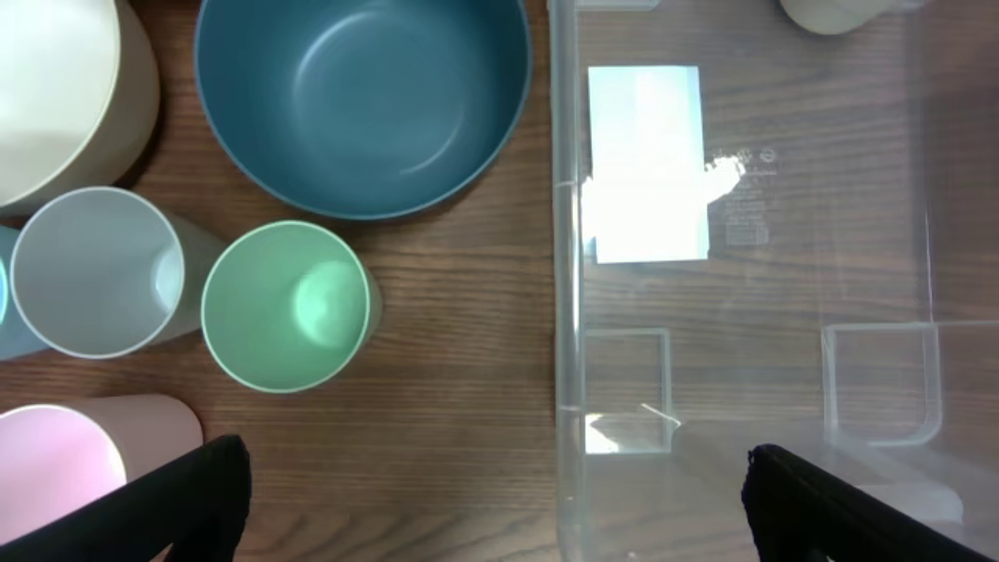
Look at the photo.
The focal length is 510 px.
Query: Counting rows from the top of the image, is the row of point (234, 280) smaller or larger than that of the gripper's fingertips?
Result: smaller
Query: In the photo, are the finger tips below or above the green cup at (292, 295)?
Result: below
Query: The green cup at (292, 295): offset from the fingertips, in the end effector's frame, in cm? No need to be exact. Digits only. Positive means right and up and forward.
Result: -13, -7, 20
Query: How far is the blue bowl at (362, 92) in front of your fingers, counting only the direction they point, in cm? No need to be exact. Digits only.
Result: 26
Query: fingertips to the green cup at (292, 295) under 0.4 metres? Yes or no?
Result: yes
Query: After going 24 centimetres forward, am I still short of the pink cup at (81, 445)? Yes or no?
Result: no
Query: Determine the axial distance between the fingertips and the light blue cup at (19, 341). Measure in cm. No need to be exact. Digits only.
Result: 13
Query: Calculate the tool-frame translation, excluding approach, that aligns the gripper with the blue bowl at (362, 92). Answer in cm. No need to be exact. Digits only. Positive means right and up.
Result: -9, 4
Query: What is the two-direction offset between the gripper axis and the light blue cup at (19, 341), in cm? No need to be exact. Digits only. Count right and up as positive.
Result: -23, -6
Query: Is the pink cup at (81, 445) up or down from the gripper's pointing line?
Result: down
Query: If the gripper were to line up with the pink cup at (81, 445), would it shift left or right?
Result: left
